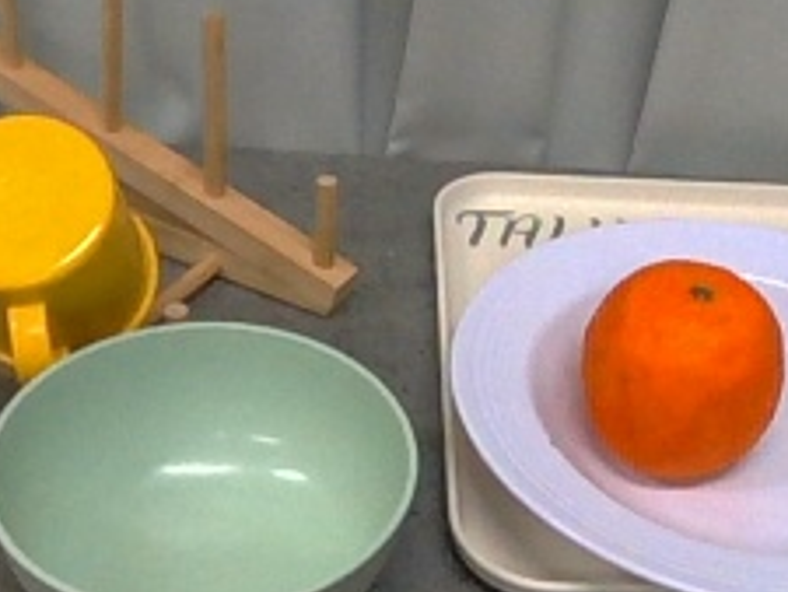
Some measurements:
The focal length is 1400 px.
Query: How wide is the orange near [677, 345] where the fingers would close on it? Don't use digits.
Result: seven centimetres
